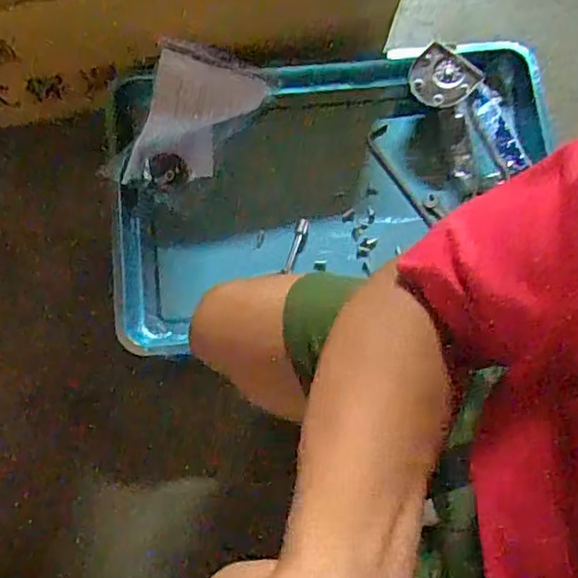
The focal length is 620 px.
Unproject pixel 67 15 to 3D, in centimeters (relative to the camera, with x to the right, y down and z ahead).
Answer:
(-25.6, -31.4, 71.4)

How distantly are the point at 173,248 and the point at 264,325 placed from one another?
0.798 ft

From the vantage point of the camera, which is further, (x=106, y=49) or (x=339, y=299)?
(x=106, y=49)

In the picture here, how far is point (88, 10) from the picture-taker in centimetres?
71.3

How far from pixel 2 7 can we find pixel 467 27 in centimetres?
68.1

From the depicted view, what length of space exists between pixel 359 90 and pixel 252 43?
0.16 m

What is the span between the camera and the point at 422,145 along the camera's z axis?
0.85 meters

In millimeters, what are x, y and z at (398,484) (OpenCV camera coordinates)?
(50, 89, 282)

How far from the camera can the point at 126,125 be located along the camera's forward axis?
848 mm

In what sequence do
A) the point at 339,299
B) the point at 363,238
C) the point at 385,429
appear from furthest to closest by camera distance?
the point at 363,238, the point at 339,299, the point at 385,429

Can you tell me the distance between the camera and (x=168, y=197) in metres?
0.83

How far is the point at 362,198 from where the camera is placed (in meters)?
0.85

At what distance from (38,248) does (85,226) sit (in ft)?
0.23

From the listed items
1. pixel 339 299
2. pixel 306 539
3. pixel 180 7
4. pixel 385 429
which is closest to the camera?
pixel 306 539

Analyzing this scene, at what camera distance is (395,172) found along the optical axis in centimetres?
86.1

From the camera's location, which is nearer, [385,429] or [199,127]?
[385,429]

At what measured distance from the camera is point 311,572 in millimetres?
222

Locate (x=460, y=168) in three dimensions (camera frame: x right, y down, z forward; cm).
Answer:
(22.8, -16.0, 84.3)

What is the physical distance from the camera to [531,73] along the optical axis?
0.85 m

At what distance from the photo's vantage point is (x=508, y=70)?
2.761ft

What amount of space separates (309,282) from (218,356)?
125mm

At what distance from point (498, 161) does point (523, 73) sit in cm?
12.2

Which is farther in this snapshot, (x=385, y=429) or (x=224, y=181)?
(x=224, y=181)
